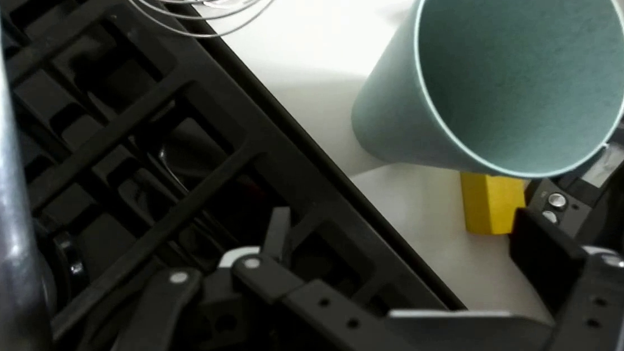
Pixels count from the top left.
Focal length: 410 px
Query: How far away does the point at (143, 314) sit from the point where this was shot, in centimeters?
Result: I'd estimate 10 centimeters.
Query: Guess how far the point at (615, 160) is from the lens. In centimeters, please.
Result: About 26 centimeters.
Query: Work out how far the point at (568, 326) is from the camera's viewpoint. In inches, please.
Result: It's roughly 3 inches from the lens.
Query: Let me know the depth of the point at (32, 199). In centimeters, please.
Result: Depth: 20 centimeters.
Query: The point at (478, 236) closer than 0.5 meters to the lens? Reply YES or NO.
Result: YES.
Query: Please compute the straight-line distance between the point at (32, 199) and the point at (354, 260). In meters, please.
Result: 0.16 meters
